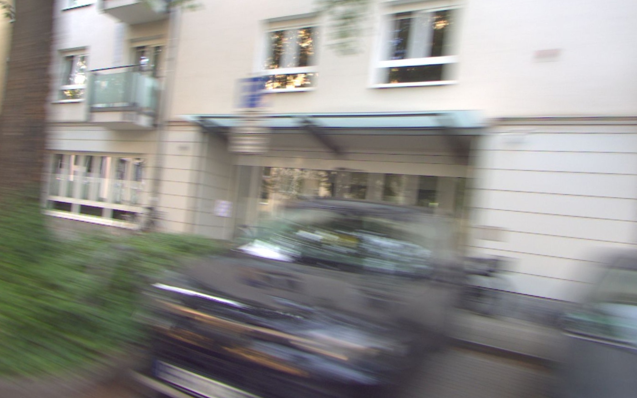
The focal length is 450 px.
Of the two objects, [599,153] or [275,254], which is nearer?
[275,254]

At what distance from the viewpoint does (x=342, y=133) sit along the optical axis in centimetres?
918

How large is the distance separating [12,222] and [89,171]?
1350 centimetres

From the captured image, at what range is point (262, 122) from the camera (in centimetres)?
603

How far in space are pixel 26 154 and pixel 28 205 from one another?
1.55 ft

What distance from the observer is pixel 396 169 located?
33.2 ft

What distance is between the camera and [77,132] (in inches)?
520

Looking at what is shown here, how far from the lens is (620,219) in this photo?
279 inches

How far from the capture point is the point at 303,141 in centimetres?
1057

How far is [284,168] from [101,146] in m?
5.55

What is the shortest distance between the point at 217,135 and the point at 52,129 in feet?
20.7

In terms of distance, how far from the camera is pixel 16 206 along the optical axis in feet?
13.5

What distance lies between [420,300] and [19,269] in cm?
346

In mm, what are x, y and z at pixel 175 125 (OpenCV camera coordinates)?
(-3639, -1785, 11334)

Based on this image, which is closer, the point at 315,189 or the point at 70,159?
the point at 315,189

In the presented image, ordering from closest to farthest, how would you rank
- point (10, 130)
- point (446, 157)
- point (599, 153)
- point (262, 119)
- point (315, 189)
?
point (10, 130) → point (262, 119) → point (599, 153) → point (446, 157) → point (315, 189)

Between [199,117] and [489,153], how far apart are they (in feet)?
19.7

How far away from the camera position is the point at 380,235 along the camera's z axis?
5639 millimetres

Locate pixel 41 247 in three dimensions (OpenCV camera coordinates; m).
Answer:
(-2.67, 0.44, 4.12)

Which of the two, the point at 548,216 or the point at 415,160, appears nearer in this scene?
the point at 548,216

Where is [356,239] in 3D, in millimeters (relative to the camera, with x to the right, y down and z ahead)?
(473, 495, 5635)

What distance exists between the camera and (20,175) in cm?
413

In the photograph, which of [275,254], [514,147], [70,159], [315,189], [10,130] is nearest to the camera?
[275,254]
